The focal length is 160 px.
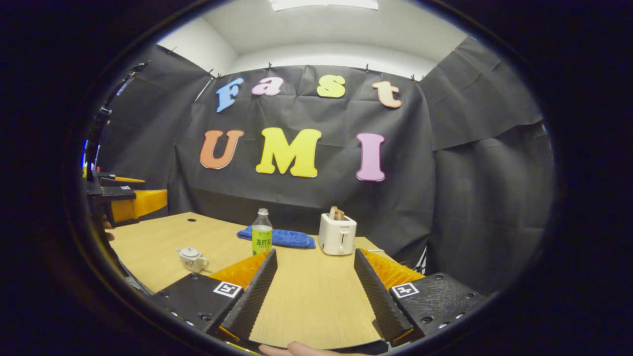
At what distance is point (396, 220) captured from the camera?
2.549 ft

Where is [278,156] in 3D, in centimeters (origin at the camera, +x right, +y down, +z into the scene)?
(-22.7, -16.1, 87.5)

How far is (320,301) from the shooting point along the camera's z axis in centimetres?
28.1

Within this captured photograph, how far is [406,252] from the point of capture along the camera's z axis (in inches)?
28.09

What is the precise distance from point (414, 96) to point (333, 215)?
1.066m

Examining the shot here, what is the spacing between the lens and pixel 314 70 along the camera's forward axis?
958 mm

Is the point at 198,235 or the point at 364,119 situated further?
the point at 364,119

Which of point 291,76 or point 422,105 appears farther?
point 291,76

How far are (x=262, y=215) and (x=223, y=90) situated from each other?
4.548ft

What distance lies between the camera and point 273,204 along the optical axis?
84.3 cm

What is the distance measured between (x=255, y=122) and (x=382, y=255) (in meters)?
1.120

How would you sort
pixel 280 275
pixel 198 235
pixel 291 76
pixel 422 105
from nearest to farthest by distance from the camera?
pixel 280 275 → pixel 198 235 → pixel 422 105 → pixel 291 76

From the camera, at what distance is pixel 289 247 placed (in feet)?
2.069

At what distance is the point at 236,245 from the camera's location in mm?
549

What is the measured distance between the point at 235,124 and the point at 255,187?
1.789 ft

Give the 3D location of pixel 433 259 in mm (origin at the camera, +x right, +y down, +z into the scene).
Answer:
(625, 477, 573)

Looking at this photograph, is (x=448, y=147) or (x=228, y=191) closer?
(x=448, y=147)

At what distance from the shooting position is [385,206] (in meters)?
0.802

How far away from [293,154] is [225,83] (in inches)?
46.07

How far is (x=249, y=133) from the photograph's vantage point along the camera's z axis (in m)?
0.917

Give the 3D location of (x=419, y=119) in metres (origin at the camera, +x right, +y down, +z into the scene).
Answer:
(0.659, -0.459, 0.792)

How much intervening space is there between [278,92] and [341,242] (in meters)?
1.134

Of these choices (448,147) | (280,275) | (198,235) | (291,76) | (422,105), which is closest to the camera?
(280,275)
